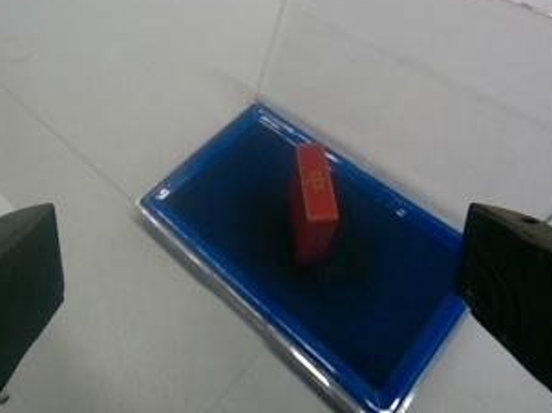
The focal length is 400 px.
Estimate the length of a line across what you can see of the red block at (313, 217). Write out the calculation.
Physical span ≈ 4.9 cm
Opposite edges: (305, 142), (319, 262)
Span in pixels = √((319 - 305)² + (262 - 142)²) = 121 px
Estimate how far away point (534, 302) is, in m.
0.071
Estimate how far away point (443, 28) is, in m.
0.256
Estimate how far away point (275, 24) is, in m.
0.270
